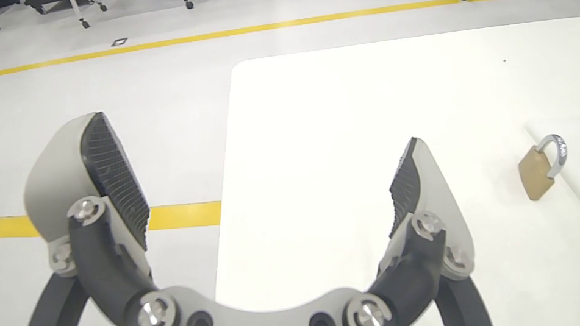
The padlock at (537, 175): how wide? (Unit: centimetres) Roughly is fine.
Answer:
3
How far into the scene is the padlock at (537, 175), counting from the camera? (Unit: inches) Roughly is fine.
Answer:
10
